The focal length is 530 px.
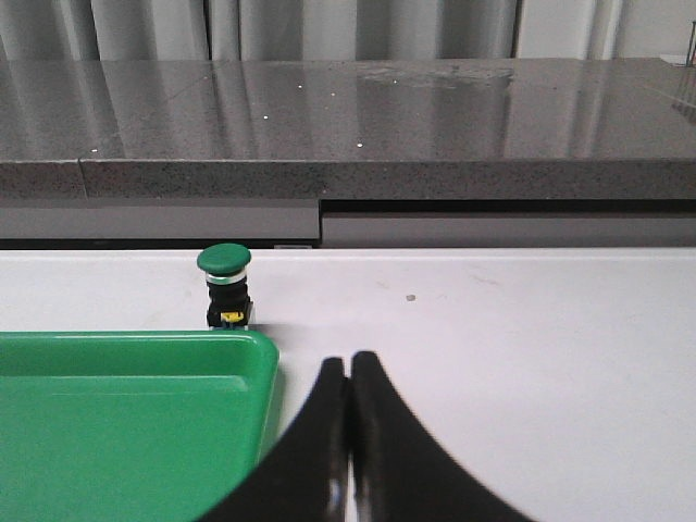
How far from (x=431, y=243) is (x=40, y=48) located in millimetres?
974

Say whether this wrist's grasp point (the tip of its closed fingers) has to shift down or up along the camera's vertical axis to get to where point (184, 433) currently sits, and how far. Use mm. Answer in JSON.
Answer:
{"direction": "down", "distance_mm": 85}

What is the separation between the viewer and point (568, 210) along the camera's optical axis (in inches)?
21.36

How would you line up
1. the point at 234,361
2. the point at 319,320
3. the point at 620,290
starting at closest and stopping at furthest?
the point at 234,361
the point at 319,320
the point at 620,290

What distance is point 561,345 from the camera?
41.5cm

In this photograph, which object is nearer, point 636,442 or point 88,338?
point 636,442

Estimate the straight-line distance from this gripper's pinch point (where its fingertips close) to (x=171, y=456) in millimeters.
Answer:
251

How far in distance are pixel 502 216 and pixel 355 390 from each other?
1.583ft

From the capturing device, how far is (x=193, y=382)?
0.381 meters

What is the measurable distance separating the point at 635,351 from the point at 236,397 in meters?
0.297

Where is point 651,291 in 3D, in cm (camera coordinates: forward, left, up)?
(48.0, -27.3, -3.9)

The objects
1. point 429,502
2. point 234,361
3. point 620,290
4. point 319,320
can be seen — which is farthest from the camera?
point 620,290

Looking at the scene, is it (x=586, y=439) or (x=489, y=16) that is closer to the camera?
(x=586, y=439)

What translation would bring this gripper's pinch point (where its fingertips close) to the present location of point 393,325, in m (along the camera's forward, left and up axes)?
(0.323, -0.037, -0.031)

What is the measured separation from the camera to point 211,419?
35.0cm

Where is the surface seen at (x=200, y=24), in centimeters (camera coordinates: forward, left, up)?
(105.6, 28.1, 43.8)

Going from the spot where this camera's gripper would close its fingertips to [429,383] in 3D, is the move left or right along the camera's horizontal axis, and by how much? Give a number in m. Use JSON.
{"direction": "right", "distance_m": 0.057}

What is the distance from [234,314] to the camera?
1.277 feet

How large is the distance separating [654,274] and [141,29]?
1021mm

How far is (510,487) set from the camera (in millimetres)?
304

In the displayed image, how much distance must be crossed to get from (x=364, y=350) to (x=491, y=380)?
9.4 cm

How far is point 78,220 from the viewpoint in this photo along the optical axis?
1.820 feet

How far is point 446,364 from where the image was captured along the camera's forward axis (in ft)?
1.300

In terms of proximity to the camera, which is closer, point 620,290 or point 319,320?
point 319,320

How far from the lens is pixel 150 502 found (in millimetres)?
295

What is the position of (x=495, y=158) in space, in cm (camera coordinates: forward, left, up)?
(50.8, -14.3, 8.5)

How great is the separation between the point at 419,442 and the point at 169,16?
44.63 inches
